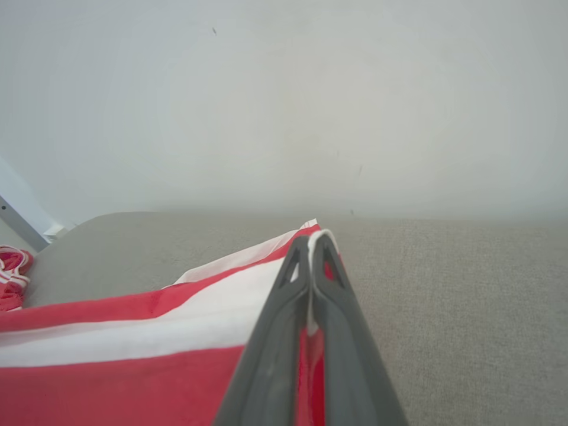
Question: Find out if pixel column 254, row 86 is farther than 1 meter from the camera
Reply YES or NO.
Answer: NO

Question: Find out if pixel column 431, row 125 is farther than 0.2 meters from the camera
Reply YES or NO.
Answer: YES

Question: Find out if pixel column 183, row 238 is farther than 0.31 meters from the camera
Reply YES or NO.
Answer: YES

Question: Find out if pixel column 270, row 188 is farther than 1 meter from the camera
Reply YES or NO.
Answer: NO

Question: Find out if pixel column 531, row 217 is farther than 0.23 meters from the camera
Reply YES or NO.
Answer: YES

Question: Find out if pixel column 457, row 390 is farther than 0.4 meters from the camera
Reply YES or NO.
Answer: NO

